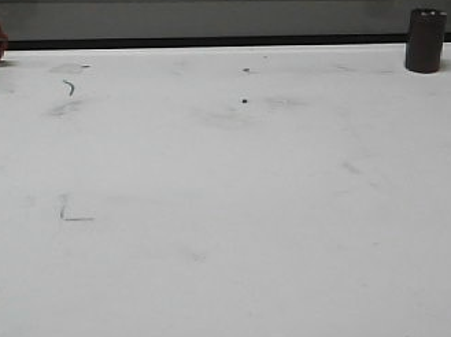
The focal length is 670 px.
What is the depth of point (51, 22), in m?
0.66
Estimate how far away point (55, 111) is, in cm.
53.6
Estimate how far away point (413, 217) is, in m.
0.40
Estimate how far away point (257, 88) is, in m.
0.57
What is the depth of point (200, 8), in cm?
66.0
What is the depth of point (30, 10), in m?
0.65
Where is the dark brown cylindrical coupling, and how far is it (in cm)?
(427, 28), 57.5 cm
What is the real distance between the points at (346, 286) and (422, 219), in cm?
8.1
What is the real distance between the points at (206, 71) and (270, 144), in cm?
14.6
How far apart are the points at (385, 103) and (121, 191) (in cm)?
23.2
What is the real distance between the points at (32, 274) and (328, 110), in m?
0.27
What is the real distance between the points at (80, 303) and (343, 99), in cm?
29.2
